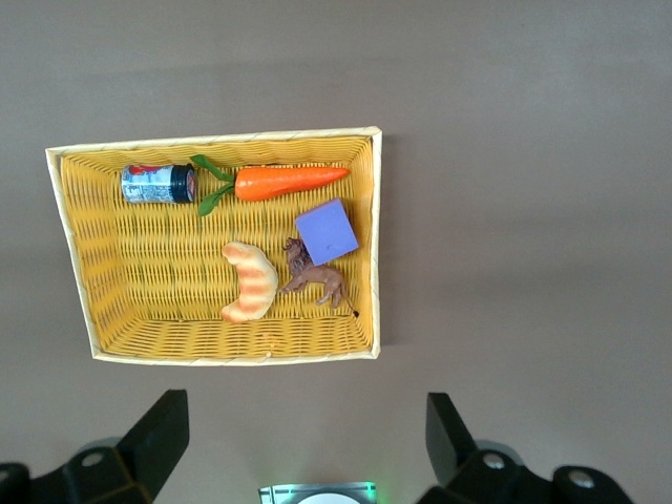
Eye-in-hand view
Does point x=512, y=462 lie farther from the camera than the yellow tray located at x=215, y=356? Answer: no
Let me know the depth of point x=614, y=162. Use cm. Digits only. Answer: 52.7
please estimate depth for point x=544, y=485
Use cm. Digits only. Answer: 10.1
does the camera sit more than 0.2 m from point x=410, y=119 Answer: yes
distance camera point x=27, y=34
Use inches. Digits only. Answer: 19.6
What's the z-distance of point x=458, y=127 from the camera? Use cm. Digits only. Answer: 51.9
